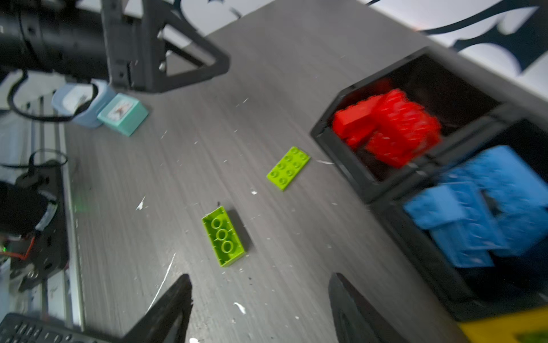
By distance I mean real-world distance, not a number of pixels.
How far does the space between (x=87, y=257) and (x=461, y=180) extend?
49.9cm

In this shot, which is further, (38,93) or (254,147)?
(38,93)

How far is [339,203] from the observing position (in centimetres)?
26.2

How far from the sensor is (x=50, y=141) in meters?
0.384

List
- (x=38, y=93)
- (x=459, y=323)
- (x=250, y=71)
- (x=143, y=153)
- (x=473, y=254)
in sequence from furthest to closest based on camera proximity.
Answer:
(x=38, y=93) → (x=250, y=71) → (x=143, y=153) → (x=473, y=254) → (x=459, y=323)

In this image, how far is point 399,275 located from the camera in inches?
8.64

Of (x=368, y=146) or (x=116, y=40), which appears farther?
(x=368, y=146)

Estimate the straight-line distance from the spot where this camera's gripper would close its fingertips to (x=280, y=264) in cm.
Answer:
15.8

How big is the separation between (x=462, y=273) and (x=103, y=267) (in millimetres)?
435

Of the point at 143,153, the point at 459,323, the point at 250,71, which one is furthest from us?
the point at 250,71

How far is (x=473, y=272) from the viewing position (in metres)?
0.197

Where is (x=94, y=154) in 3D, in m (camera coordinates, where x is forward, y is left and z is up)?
(0.357, 0.315, 0.032)

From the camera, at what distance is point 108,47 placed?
0.496 ft

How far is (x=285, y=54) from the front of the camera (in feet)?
1.359

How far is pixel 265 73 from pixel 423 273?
0.381m

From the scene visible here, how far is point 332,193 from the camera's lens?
269 millimetres

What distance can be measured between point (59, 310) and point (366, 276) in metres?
0.391

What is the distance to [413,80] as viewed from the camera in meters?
0.276

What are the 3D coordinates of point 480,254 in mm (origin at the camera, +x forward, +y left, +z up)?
(191, -216, -76)

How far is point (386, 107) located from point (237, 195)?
21.9 centimetres

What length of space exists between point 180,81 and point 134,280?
0.246 metres

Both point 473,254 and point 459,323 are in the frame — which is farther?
point 473,254

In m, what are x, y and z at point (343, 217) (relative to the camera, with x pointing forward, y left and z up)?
(0.254, -0.106, -0.056)

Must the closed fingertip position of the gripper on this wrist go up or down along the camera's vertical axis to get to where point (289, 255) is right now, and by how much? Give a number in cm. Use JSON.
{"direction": "down", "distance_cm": 4.8}

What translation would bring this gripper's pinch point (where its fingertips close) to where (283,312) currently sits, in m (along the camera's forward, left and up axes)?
(0.125, -0.024, -0.099)

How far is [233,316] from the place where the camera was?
224 mm

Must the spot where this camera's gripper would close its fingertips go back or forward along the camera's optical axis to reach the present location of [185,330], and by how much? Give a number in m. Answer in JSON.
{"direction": "back", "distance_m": 0.027}
